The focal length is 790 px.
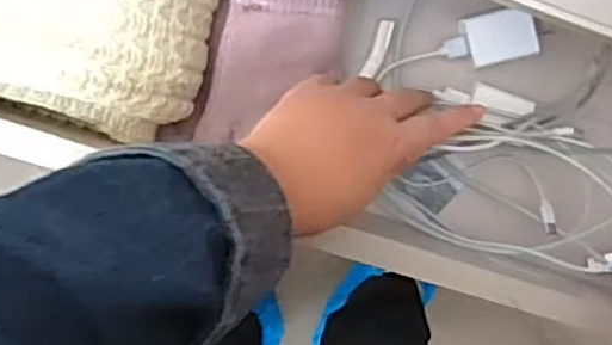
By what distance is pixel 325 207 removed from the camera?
407 millimetres

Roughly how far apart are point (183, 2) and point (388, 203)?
0.18 meters

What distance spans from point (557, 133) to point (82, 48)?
0.955 feet

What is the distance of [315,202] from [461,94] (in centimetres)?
17.1

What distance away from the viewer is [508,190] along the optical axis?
59.3cm

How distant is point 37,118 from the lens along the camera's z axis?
0.50 m

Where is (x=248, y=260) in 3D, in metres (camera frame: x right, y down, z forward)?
(-0.023, 0.036, 0.335)

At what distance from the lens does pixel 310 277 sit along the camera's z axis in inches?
48.23

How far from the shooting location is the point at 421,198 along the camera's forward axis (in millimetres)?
545

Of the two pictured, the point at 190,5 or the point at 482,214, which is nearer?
the point at 190,5

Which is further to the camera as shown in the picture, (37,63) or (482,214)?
(482,214)

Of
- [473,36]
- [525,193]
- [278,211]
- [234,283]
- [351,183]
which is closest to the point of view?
[234,283]

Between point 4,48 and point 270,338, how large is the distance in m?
0.85

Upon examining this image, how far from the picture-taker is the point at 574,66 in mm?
538

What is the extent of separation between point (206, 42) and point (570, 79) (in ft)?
0.82

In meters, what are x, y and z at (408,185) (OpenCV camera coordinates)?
(0.071, 0.009, 0.543)

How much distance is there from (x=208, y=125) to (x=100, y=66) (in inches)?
3.32

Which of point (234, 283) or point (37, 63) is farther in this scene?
point (37, 63)

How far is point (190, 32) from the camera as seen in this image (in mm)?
468

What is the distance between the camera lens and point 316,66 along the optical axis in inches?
20.12

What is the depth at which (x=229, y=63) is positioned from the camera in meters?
0.49

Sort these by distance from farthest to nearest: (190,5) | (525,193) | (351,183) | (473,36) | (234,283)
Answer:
(525,193), (473,36), (190,5), (351,183), (234,283)

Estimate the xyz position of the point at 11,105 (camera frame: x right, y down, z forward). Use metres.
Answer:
(-0.171, -0.040, 0.495)
